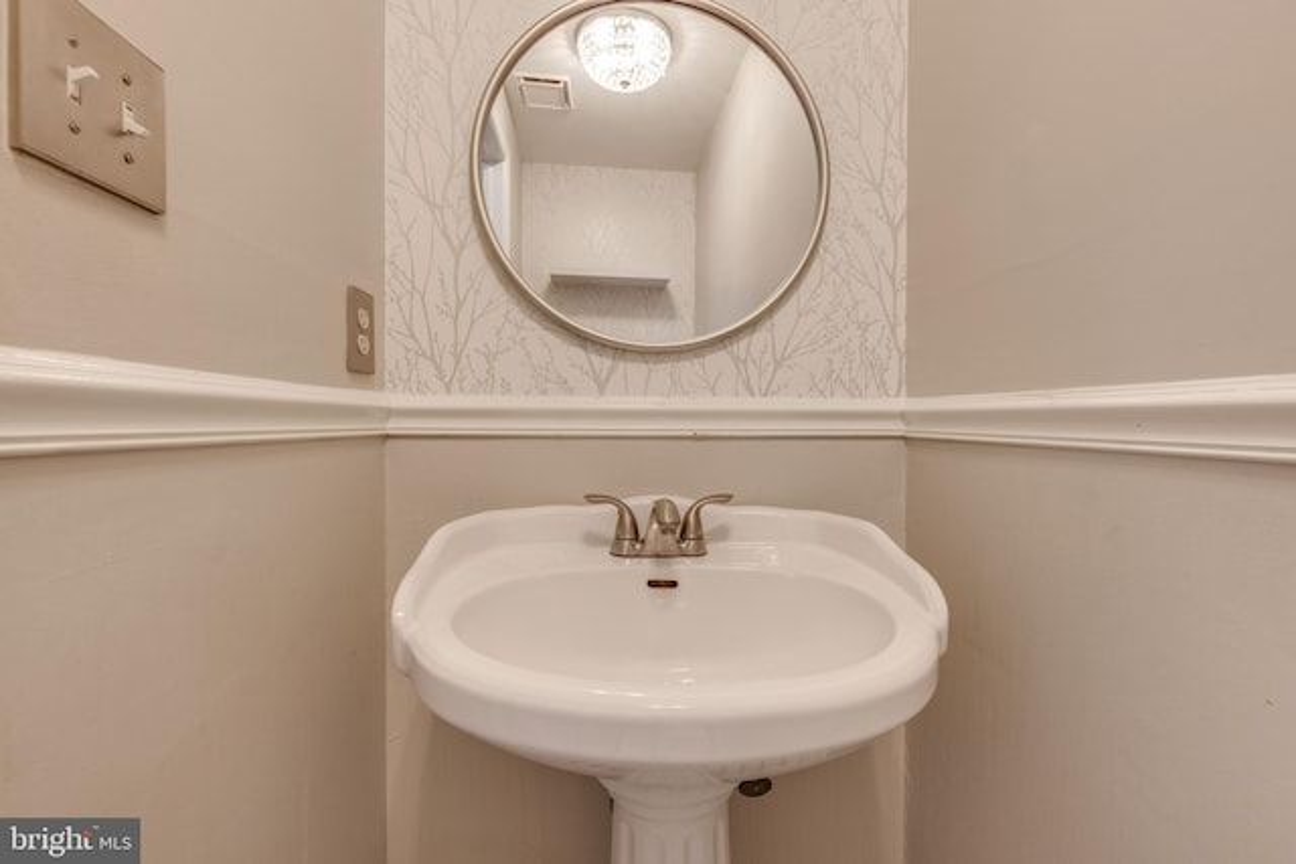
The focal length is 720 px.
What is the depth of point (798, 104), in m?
1.090
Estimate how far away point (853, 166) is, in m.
1.102
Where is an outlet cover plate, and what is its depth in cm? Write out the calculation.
Pixel: (361, 332)
Edges: (355, 286), (363, 373)
Size in pixels = sqrt((363 - 355)**2 + (373 - 286)**2) = 87 px
True size ~ 11.6 cm
Depth = focal length * true size / size in pixels = 720 * 11.6 / 87 = 96.0 cm
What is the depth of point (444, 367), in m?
1.053
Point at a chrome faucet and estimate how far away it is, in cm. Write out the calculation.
Pixel: (659, 529)
Edges: (612, 533), (732, 498)
Size in pixels = sqrt((732 - 612)**2 + (533 - 498)**2) = 125 px
True size ~ 16.8 cm
Depth = focal length * true size / size in pixels = 720 * 16.8 / 125 = 96.8 cm
